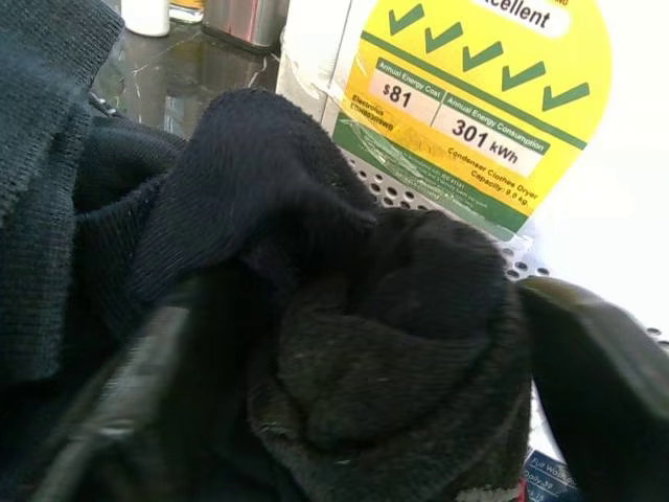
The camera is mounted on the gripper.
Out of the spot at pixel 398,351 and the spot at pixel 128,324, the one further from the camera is the spot at pixel 128,324.
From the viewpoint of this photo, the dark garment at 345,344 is 71 millimeters away.
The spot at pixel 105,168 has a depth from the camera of 98 millimeters.
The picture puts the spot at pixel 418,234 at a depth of 79 millimeters.
